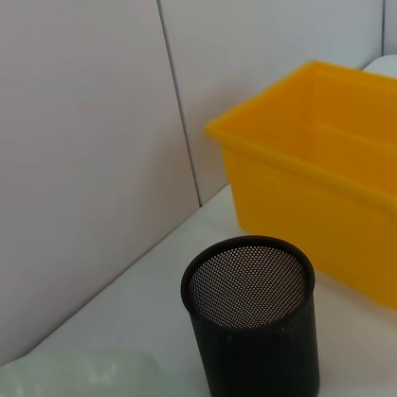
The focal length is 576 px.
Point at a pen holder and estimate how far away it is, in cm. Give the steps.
Location: (253, 331)
Endpoints: (195, 335), (314, 329)
Size in the image = √((314 - 195)² + (335 - 329)²) = 119 px
Real size ≈ 7.4 cm
Distance from the camera = focal length × real size / size in the image = 576 × 7.4 / 119 = 35.8 cm
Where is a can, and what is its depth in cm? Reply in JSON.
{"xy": [264, 370], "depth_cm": 34.9}
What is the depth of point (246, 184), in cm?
48.4
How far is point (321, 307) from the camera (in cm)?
46.1
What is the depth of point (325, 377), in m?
0.411
